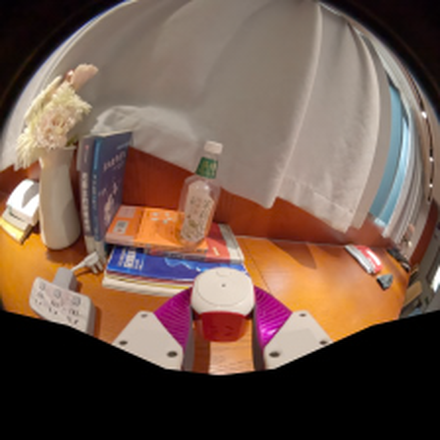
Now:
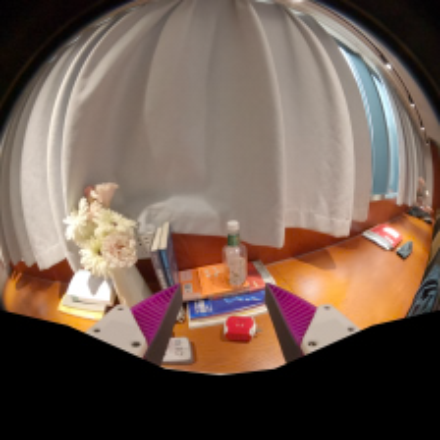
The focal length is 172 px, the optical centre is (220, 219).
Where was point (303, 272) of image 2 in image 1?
[278, 259]
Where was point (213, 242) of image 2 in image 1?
[176, 181]
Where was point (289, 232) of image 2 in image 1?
[277, 203]
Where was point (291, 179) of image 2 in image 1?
[300, 140]
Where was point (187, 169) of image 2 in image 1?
[181, 78]
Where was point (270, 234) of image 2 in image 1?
[260, 182]
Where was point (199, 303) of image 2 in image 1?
[128, 253]
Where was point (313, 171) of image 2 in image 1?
[327, 142]
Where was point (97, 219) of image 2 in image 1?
[56, 94]
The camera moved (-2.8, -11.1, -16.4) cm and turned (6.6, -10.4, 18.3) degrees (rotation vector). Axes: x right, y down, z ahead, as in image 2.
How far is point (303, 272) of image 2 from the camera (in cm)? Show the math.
Same point in image 1: (278, 259)
Lens distortion: too large to triangulate
Depth by eye ≈ 62.6 cm
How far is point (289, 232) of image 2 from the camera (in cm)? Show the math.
Same point in image 1: (277, 203)
Lens distortion: too large to triangulate
Depth by eye ≈ 67.4 cm
